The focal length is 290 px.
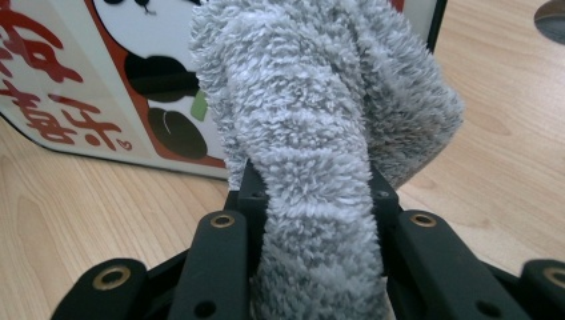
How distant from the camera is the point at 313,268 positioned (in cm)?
6.8

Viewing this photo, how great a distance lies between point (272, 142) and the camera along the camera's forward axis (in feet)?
0.252

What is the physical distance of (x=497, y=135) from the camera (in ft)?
0.587

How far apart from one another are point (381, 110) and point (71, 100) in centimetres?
19.6

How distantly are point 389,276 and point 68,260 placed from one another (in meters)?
0.231

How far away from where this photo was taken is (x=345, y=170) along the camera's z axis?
2.91 inches

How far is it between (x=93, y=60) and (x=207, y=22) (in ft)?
0.342

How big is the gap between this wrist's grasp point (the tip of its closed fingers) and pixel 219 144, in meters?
0.080

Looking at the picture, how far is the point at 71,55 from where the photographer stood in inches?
6.11

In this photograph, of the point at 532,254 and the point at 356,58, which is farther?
the point at 532,254

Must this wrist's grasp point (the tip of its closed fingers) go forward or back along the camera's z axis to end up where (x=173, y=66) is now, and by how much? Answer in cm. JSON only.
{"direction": "forward", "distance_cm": 2.7}

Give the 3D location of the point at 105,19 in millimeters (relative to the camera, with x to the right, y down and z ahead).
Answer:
(-80, -64, 131)

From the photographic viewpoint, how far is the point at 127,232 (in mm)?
207

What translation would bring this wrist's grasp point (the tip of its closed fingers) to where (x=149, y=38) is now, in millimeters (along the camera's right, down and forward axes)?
(-69, -62, 19)

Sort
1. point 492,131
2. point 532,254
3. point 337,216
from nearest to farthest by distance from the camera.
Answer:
point 337,216
point 532,254
point 492,131

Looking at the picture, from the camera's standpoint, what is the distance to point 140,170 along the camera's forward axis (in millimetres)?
228

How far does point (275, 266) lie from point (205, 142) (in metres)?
0.119

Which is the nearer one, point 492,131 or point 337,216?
point 337,216

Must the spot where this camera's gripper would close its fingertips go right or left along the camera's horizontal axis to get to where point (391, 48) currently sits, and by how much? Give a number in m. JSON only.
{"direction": "right", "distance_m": 0.022}

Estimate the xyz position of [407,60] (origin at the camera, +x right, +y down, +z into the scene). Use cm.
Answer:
(3.5, -2.8, 8.2)

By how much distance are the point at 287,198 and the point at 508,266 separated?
14.6 cm

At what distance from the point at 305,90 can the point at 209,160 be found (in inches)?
4.98

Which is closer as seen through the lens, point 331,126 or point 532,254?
point 331,126

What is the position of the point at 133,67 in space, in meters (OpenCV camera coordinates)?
(-0.076, -0.048, 0.148)

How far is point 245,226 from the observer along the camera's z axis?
0.231 ft

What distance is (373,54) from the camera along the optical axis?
80 millimetres

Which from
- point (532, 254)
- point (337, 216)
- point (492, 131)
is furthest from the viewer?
point (492, 131)
